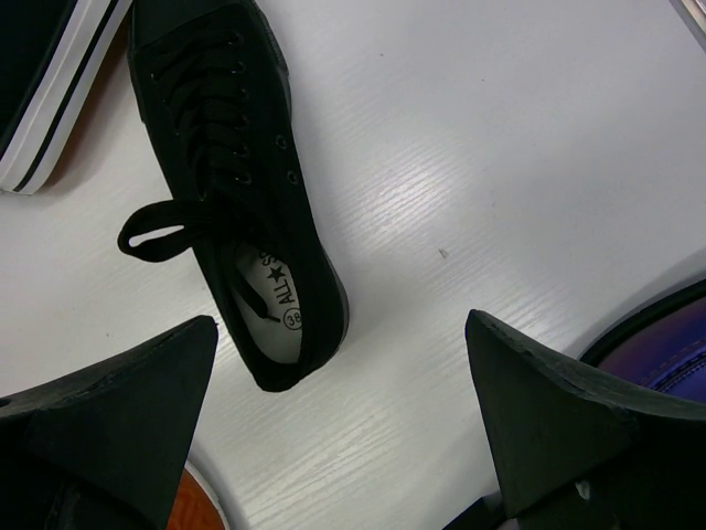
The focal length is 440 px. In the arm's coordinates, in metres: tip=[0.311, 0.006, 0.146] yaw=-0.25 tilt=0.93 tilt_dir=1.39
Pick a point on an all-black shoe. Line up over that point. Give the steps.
All-black shoe: pixel (206, 61)
Going straight down, the gripper lands at: (366, 309)
Offset right in the picture ≈ -0.078 m
Offset up in the picture ≈ 0.132 m
Picture right, in the arm's axes = (cos(yaw), sin(yaw)) = (cos(-0.25), sin(-0.25)) = (0.969, -0.247)
Picture up, in the arm's axes = (-sin(yaw), cos(yaw)) = (0.247, 0.969)
Move = offset right * picture right + offset up * picture up = -0.078 * (0.969, -0.247) + 0.132 * (0.247, 0.969) = (-0.043, 0.147) m
New position = tip + move = (0.311, 0.006) + (-0.043, 0.147) = (0.268, 0.153) m
Distance to move = sqrt((-0.043)^2 + 0.147^2) = 0.153 m
Lined up before moving (within 0.02 m)? 0.153 >= 0.02, so no
